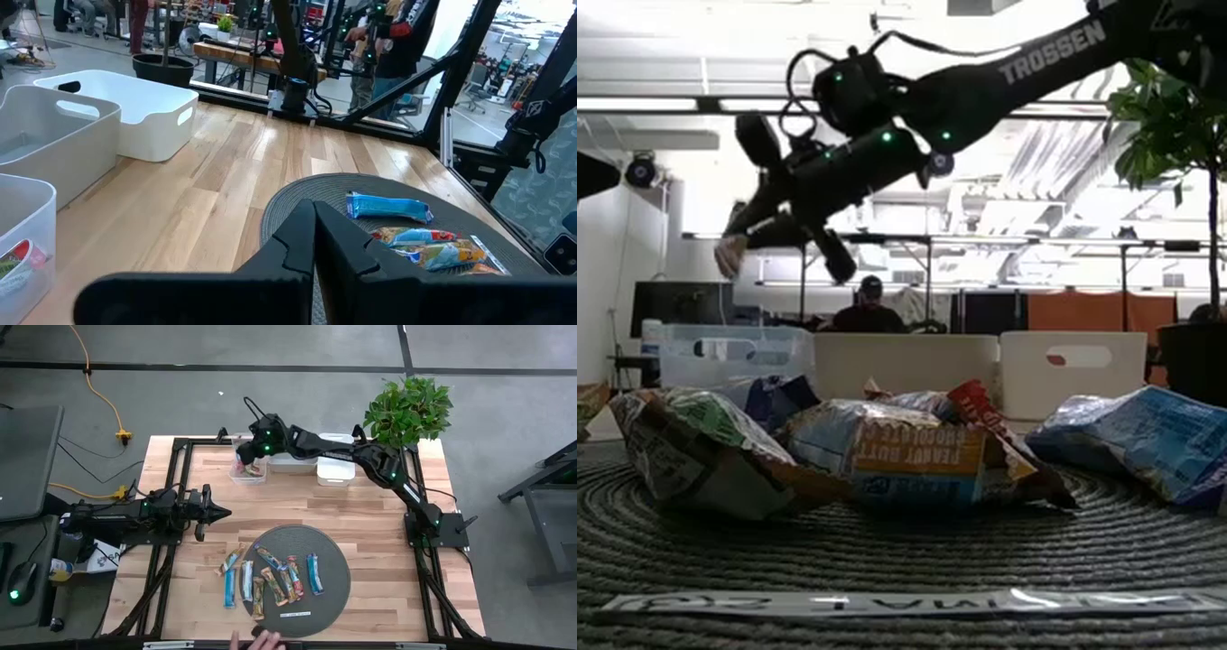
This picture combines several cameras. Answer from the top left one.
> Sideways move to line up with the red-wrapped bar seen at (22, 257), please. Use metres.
Left: 0.189 metres.
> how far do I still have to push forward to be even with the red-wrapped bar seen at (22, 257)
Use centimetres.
6.3 centimetres.
